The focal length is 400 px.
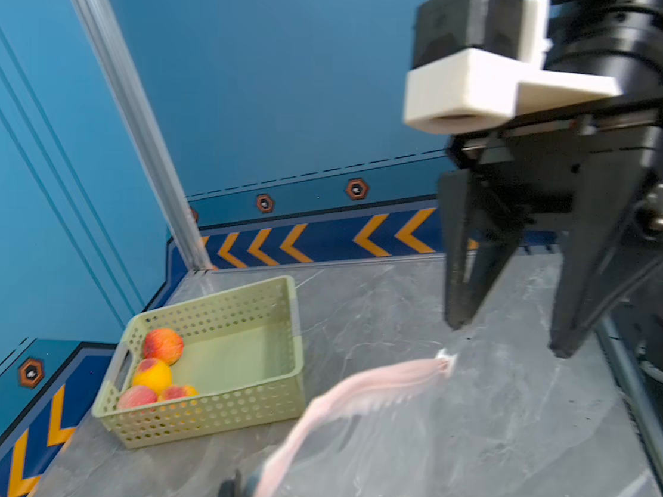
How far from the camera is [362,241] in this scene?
2.835 ft

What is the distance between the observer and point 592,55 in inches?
9.09

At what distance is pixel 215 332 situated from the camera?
675mm

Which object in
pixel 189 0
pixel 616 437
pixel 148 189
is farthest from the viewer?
pixel 148 189

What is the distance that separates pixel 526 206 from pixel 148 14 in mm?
738

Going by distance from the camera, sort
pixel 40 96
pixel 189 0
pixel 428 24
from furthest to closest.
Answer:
pixel 189 0 > pixel 40 96 > pixel 428 24

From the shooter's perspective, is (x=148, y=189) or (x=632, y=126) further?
(x=148, y=189)

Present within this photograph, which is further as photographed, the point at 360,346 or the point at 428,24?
the point at 360,346

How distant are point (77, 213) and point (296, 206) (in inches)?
16.84

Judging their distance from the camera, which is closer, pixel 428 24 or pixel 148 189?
pixel 428 24

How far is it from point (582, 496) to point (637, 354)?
0.18 m

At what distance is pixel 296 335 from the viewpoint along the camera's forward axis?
529 mm

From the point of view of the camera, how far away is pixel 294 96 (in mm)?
743

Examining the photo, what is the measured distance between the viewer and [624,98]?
0.670 ft

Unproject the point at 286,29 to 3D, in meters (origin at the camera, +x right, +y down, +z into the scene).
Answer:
(-0.081, -0.341, 0.689)

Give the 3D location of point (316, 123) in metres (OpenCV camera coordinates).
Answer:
(-0.035, -0.214, 0.760)

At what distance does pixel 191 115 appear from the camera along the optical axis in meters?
0.79

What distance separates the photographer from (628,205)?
190 millimetres

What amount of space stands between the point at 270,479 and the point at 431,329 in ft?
1.83

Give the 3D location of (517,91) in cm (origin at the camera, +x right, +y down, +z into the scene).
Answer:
(7.2, -5.9, 18.6)

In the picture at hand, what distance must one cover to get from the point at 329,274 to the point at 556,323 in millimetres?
595

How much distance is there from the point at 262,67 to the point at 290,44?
6.2cm

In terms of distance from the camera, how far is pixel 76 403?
0.60 meters
